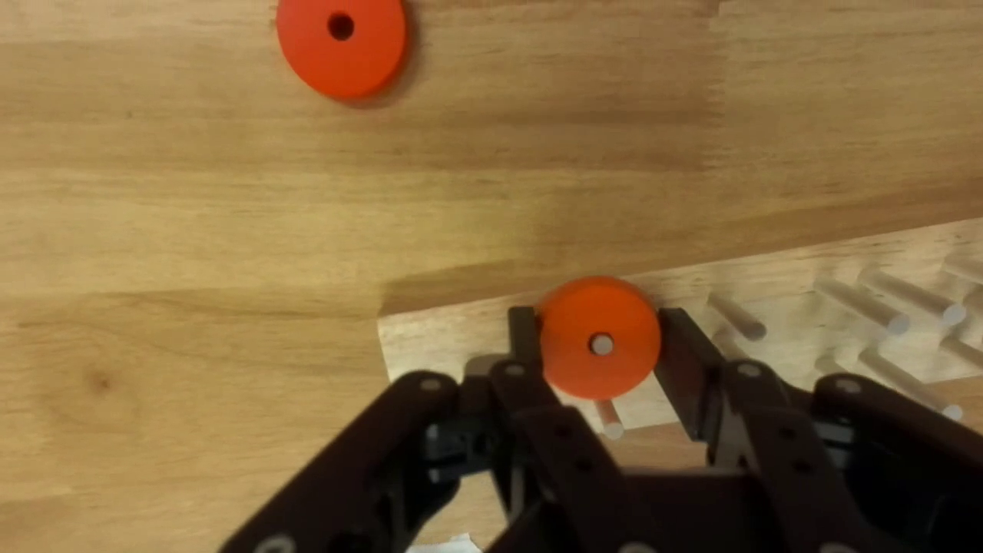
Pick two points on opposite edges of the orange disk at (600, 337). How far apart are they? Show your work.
True size ≈ 3.4 cm
Edge pixels: (597, 276), (604, 398)
Size in the image = √((604 - 597)² + (398 - 276)²) = 122 px
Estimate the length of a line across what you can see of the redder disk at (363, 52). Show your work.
True size ≈ 3.5 cm
Edge pixels: (282, 52), (410, 52)
Size in the image = 410 - 282 = 128 px
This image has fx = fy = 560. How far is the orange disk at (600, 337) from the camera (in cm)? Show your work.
Depth = focal length · true size / size in the image = 560 · 3.4 / 122 = 15.6 cm
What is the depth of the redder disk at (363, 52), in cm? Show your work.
Depth = focal length · true size / size in the image = 560 · 3.5 / 128 = 15.3 cm
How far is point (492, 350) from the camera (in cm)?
18.5
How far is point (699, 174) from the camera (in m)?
0.176
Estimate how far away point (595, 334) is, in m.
0.158
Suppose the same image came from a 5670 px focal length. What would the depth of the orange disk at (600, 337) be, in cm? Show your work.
Depth = focal length · true size / size in the image = 5670 · 3.4 / 122 = 158.0 cm
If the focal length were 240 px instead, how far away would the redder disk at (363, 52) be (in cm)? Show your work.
Depth = focal length · true size / size in the image = 240 · 3.5 / 128 = 6.6 cm
